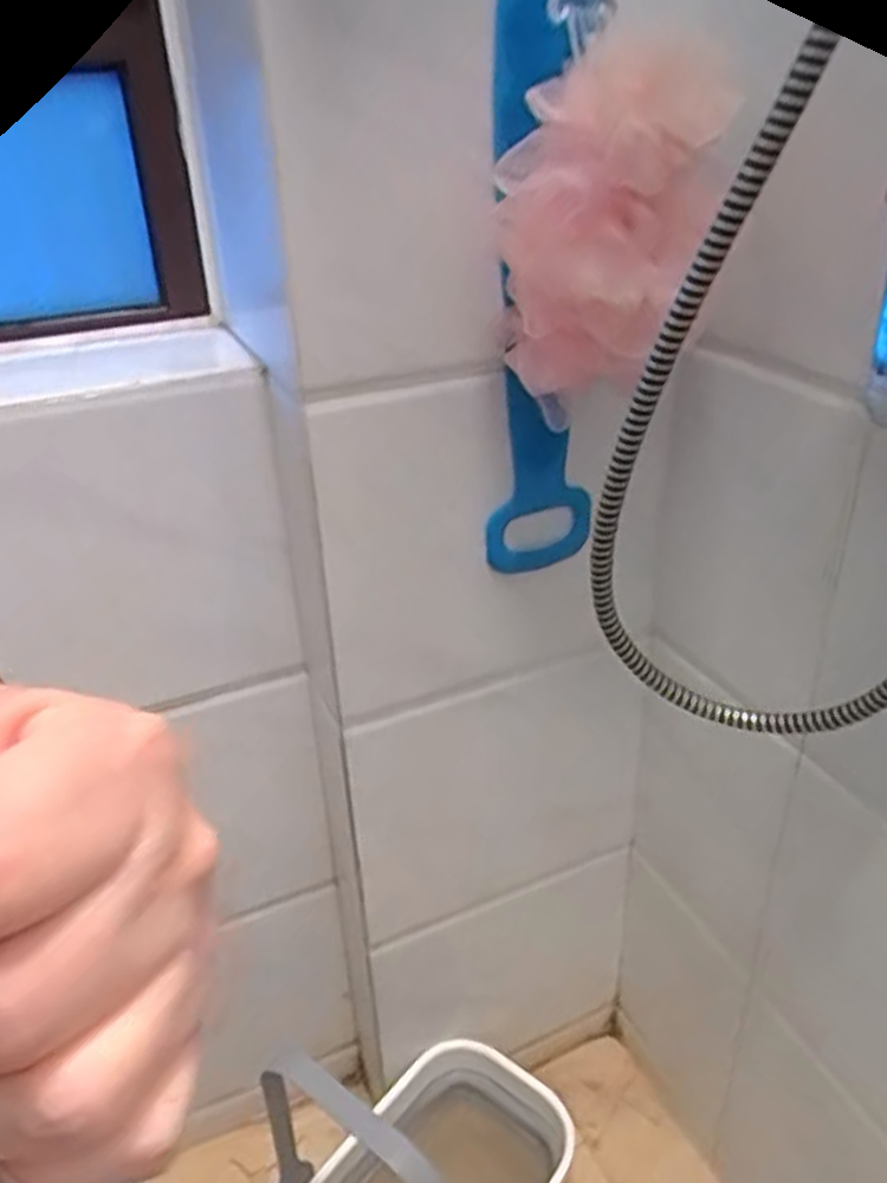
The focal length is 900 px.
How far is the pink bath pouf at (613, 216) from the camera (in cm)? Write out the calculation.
Edges: (686, 45), (528, 391)
True size ≈ 24.6 cm
Size in pixels = √((686 − 528)² + (391 − 45)²) = 380 px
Distance = focal length × true size / size in pixels = 900 × 24.6 / 380 = 58.3 cm
